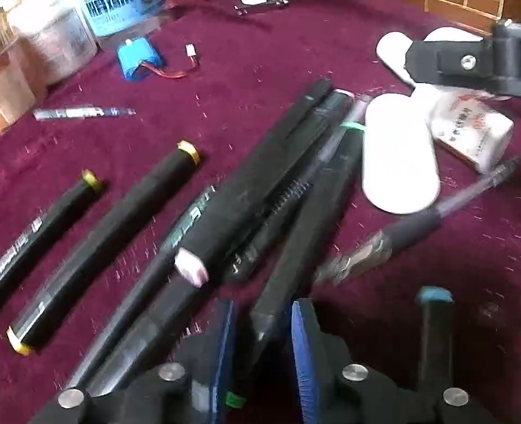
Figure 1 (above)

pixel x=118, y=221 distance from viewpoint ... 0.161 m
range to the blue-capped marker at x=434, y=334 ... 0.105 m
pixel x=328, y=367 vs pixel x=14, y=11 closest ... Pixel x=328, y=367
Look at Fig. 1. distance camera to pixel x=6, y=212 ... 0.203 m
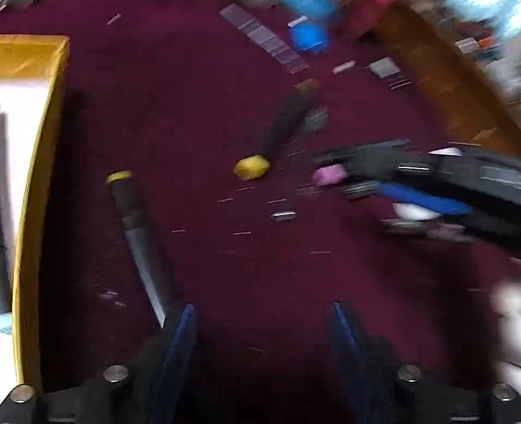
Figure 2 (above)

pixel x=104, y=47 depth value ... 0.257 m
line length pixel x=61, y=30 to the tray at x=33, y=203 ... 0.226 m
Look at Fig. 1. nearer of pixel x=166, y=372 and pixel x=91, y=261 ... Pixel x=166, y=372
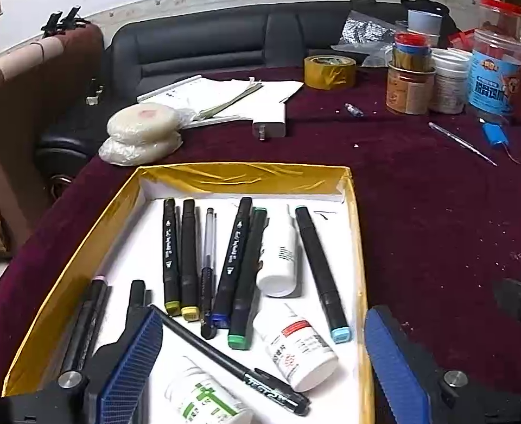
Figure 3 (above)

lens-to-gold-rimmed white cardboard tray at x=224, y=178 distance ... 0.344 m
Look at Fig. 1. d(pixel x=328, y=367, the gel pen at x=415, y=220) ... 0.090 m
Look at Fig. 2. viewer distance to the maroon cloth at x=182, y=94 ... 0.264 m
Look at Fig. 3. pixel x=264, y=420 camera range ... 0.176 m
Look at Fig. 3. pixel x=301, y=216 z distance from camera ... 0.305 m
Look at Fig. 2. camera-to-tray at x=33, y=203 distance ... 0.128 m
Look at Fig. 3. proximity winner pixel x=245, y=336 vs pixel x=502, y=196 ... Pixel x=245, y=336
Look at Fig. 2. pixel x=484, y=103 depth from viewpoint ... 0.809 m
